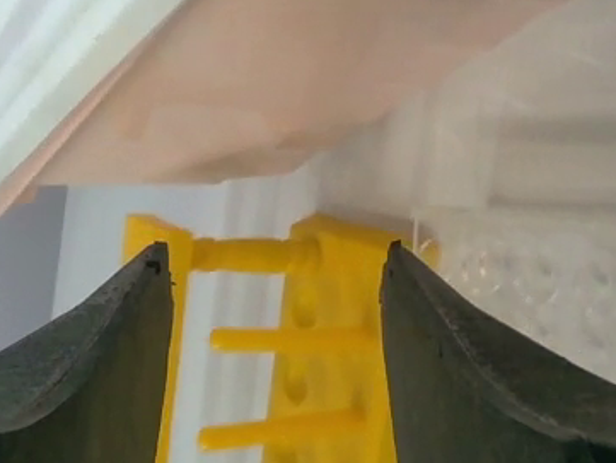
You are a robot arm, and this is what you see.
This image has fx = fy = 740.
Operator: Estimate the true distance between the surface at (224, 77) and the surface at (297, 431).
Robot: Around 13.1 cm
Operator: Say the depth of the surface at (379, 388).
Robot: Around 27.5 cm
Operator: Distance from camera: which is greater, the surface at (297, 431) or the surface at (581, 89)?
Robot: The surface at (297, 431)
Operator: How big is the depth gap between the surface at (181, 381) and the surface at (224, 77)?
Robot: Around 21.2 cm
Operator: Measured from the camera, is the surface at (62, 210) farther than the surface at (362, 445)? (yes/no)
Robot: Yes
